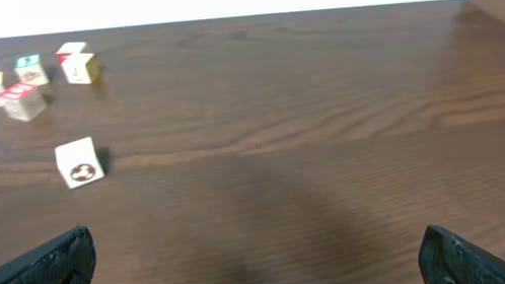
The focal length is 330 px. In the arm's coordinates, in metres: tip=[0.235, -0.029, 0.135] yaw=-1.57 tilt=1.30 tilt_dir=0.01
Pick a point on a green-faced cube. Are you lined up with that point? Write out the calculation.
Green-faced cube: at (29, 71)
Where the gripper would land if it went straight down: below the image
Offset right in the image: about -0.285 m
Offset up in the image: about 0.314 m
Image right, in the arm's axes = (cos(yaw), sin(yaw)) = (cos(-1.57), sin(-1.57)) = (0.001, -1.000)
Image up, in the arm's axes = (-sin(yaw), cos(yaw)) = (1.000, 0.001)
Move = offset right * image right + offset up * image up = -0.285 * (0.001, -1.000) + 0.314 * (1.000, 0.001) = (0.314, 0.285) m
Goal = tip + move = (0.235, -0.029) + (0.314, 0.285) = (0.549, 0.256) m
Length of the move = sqrt(0.314^2 + 0.285^2) = 0.424 m
Lined up (within 0.02 m)? 0.424 >= 0.02, so no
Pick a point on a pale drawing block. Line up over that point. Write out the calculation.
Pale drawing block: at (77, 162)
Where the gripper would land if it went straight down: below the image
Offset right in the image: about -0.158 m
Offset up in the image: about 0.155 m
Image right, in the arm's axes = (cos(yaw), sin(yaw)) = (cos(-1.57), sin(-1.57)) = (0.001, -1.000)
Image up, in the arm's axes = (-sin(yaw), cos(yaw)) = (1.000, 0.001)
Move = offset right * image right + offset up * image up = -0.158 * (0.001, -1.000) + 0.155 * (1.000, 0.001) = (0.155, 0.158) m
Goal = tip + move = (0.235, -0.029) + (0.155, 0.158) = (0.390, 0.129) m
Length of the move = sqrt(0.155^2 + 0.158^2) = 0.221 m
Lined up before the move (within 0.02 m)? 0.221 >= 0.02, so no
